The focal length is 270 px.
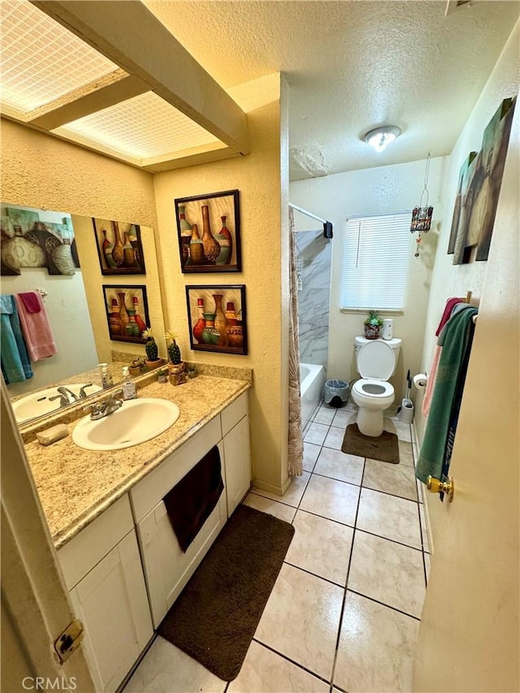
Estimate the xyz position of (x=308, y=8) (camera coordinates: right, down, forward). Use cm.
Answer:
(19, -131, 105)

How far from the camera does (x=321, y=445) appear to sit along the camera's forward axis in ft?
8.38

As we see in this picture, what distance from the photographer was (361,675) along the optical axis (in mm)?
1111

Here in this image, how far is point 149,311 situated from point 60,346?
0.61m

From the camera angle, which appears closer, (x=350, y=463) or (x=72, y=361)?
(x=72, y=361)

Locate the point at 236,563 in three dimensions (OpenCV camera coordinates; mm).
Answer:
(-136, 1229, 1533)

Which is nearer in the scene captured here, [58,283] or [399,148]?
[58,283]

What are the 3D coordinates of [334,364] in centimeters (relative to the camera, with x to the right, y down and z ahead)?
(90, 22, 329)

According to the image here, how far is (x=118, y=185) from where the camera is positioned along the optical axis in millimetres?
1565

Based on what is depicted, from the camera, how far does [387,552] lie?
1.58 m

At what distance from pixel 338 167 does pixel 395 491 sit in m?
2.89

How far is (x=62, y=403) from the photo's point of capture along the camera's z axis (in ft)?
4.43

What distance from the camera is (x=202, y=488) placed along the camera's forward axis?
4.64 ft

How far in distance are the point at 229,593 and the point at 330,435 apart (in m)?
1.60

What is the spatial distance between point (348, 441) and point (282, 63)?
8.94ft

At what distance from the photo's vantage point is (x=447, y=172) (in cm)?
235

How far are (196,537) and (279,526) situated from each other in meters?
0.58

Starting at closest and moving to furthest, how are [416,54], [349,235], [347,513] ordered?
[416,54] → [347,513] → [349,235]

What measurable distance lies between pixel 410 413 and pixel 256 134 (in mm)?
2809

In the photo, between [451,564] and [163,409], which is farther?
[163,409]

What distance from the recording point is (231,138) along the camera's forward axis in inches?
51.8

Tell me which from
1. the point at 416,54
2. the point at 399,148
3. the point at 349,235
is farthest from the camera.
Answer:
the point at 349,235

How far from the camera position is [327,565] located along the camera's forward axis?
1518 mm
